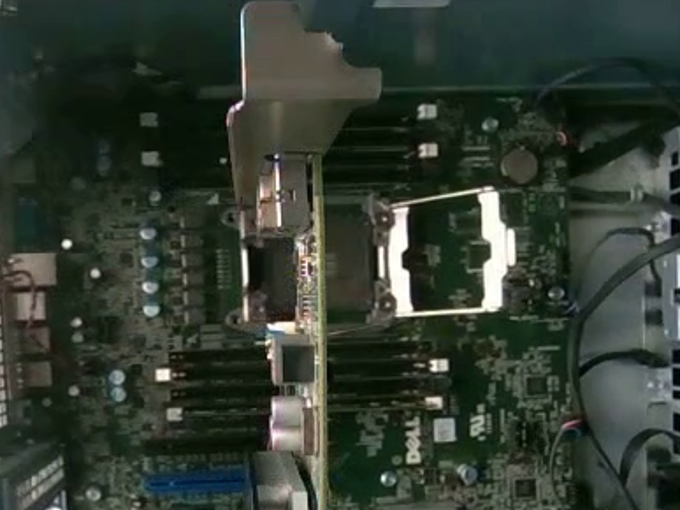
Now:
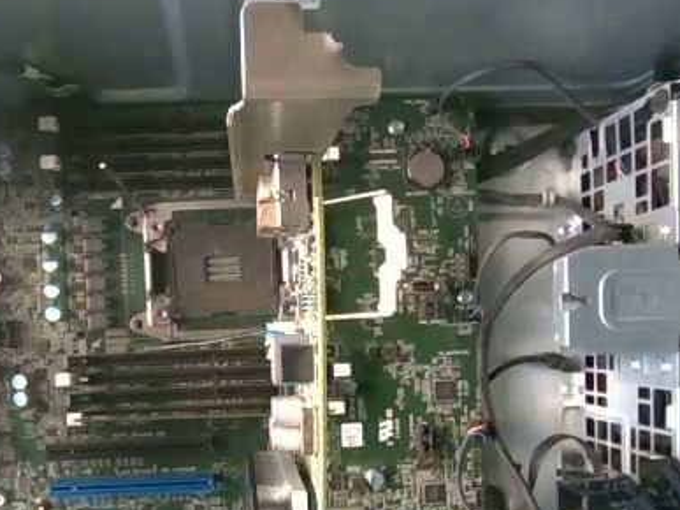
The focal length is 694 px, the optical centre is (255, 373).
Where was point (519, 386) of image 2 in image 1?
[605, 381]
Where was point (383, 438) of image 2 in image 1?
[475, 433]
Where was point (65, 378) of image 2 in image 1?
[165, 374]
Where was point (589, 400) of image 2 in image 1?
[677, 395]
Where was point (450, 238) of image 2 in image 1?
[542, 234]
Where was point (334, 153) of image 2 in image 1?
[433, 151]
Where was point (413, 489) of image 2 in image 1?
[504, 484]
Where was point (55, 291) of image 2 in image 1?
[154, 286]
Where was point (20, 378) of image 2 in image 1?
[118, 374]
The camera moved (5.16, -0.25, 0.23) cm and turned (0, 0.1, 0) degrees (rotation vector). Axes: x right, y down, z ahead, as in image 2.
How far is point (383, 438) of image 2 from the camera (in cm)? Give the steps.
Match in image 1: (475, 433)
Lens distortion: small
Without the rotation = (475, 433) rotated by (0, -0.1, 0) degrees = (474, 433)
Disparity in x = 474 − 383 = 91 px
Pixels from centre = 474 − 255 = 219 px
Depth = (focal length × move right − pixels from centre × move ahead) / disparity = (694 × 5.16 − 219 × 0.23) / 91 = (3581.04 − 50.37) / 91 = 3530.67 / 91 = 38.8 cm
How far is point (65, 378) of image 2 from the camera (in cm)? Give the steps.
Match in image 1: (165, 374)
Lens distortion: small
Without the rotation = (165, 374) rotated by (0, -0.1, 0) degrees = (164, 374)
Disparity in x = 164 − 65 = 99 px
Pixels from centre = 164 − 255 = -91 px
Depth = (focal length × move right − pixels from centre × move ahead) / disparity = (694 × 5.16 − (-91) × 0.23) / 99 = (3581.04 − (-20.93)) / 99 = 3601.97 / 99 = 36.4 cm
